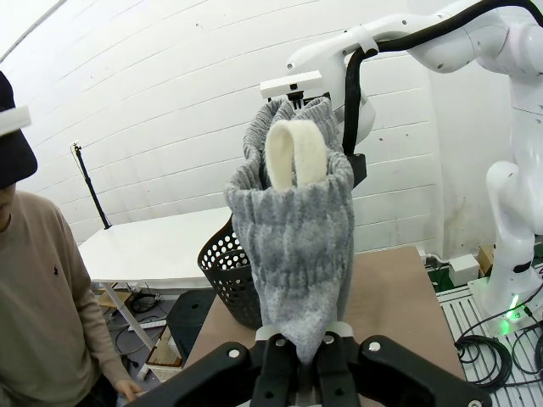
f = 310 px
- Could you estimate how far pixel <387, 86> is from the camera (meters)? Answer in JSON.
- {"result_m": 1.56}
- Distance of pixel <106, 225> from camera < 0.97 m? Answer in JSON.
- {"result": false}
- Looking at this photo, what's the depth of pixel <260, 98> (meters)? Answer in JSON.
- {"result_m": 1.71}
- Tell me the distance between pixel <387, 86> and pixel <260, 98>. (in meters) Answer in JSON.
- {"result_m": 0.74}
